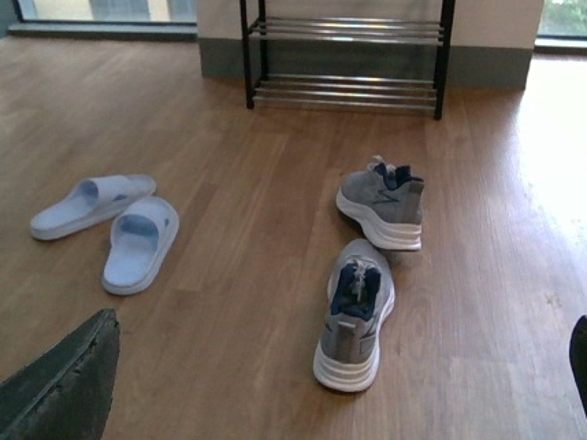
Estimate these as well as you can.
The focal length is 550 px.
Input: Suppose the white sole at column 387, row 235 gets flicked horizontally so it crosses the whole picture before leaving. Does it go right or left?
Output: Left.
Input: Would the white sole sit on the left once the photo is rotated through 180 degrees?
Output: Yes.
Input: If the rack at column 415, row 93 were pushed a little toward the right edge of the frame, would it get farther from the centre?
Output: Yes.
Input: Suppose the picture is rotated 270 degrees counterclockwise. Is the rack at column 415, row 93 then in the top or bottom half?
Output: Bottom.
